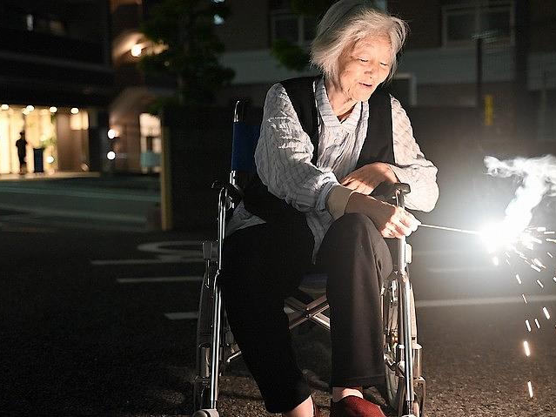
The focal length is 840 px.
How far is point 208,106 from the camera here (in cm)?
1065

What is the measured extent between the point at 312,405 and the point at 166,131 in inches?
311

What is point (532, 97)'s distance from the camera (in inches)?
477

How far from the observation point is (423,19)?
1888 cm

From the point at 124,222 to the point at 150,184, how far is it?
11.6m

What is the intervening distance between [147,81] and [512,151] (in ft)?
86.2

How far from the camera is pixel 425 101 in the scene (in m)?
19.1

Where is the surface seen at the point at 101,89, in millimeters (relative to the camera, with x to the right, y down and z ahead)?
(-6960, -4698, 33354)

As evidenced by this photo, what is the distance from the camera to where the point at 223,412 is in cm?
327

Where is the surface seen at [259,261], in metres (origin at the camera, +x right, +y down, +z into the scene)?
(-0.06, 0.18, 2.84)

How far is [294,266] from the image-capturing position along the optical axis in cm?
292

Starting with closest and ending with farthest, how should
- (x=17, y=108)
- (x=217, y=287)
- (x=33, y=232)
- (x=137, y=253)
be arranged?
(x=217, y=287)
(x=137, y=253)
(x=33, y=232)
(x=17, y=108)

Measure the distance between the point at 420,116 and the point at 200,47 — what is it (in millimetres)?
11802

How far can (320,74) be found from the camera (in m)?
3.30

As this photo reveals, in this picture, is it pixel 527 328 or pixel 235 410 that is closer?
pixel 235 410

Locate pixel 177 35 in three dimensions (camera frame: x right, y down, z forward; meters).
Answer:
(-2.64, -4.53, 22.12)

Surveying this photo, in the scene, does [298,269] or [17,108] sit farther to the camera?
[17,108]

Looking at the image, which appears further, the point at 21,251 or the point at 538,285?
the point at 21,251

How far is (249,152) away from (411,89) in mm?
10278

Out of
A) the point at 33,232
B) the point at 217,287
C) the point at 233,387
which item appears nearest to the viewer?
the point at 217,287

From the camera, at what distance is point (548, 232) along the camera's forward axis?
297cm

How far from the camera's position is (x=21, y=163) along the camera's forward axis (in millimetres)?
31338

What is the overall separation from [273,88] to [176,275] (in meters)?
3.83
